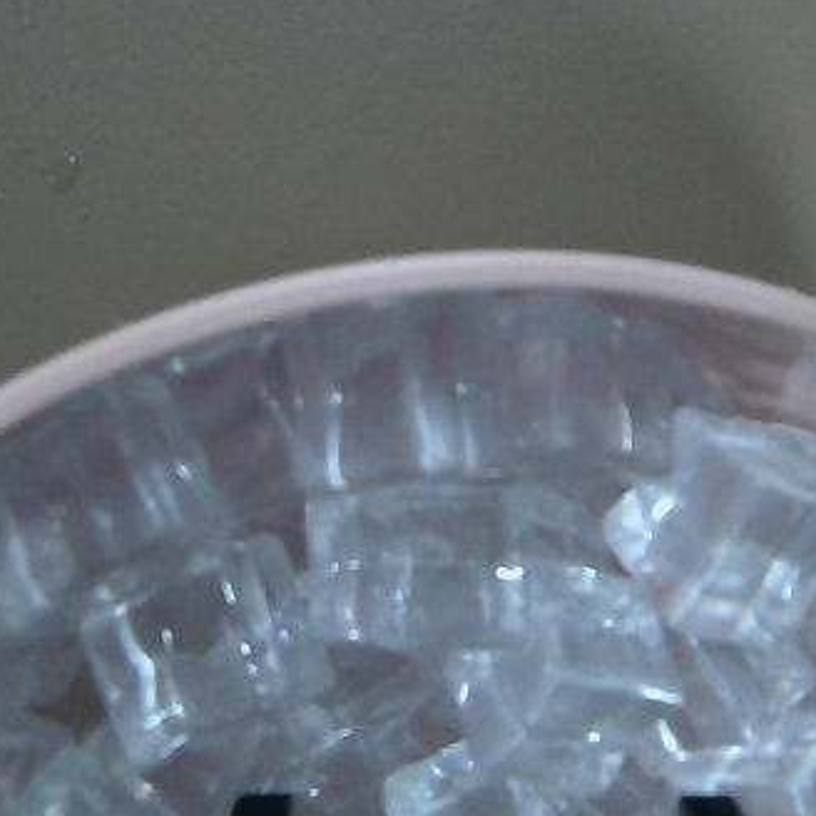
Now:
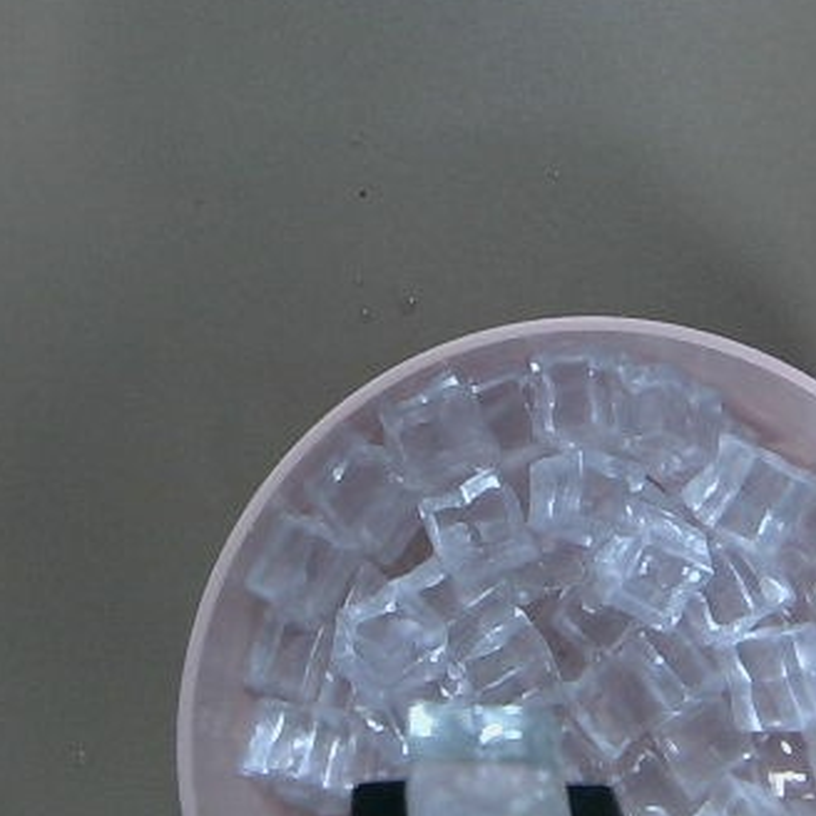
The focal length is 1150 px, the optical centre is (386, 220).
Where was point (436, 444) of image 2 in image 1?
[92, 519]
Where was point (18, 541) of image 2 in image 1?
out of view
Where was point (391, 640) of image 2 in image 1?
out of view
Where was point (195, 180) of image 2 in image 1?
out of view
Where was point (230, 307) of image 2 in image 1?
out of view
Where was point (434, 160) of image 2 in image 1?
out of view
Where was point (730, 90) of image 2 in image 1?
out of view
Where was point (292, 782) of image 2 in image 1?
out of view
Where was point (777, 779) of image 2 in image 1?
out of view
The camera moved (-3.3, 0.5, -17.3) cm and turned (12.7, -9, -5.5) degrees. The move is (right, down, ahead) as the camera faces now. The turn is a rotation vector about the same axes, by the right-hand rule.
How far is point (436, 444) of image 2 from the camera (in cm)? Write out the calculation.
In image 1: (92, 519)
Lens distortion: small
Corrected for the turn = (92, 519) rotated by (-12.7, 9, 5.5) degrees = (221, 775)
Shift in y = 775 − 444 = 331 px
Pixels from centre = 775 − 220 = 555 px
Depth = (focal length × move down − pixels from centre × move ahead) / shift = (1150 × 0.5 − 555 × (-17.3)) / 331 = (575 − (-9601.5)) / 331 = 10176.5 / 331 = 30.7 cm
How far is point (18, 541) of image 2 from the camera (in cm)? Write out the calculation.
In image 1: out of view, so can't triangulate
Depth by eye ≈ 37.7 cm
